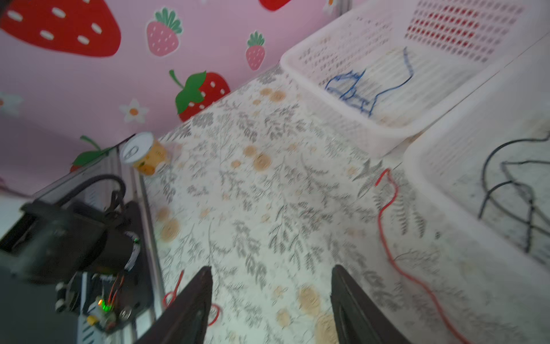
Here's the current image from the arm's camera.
1. So is the yellow can near (145, 154) left of the fingers, or right of them?
Left
2. Please estimate how far the yellow can near (145, 154) lies ahead of the gripper tips along its pointing axis. No need to be exact.
About 288 mm
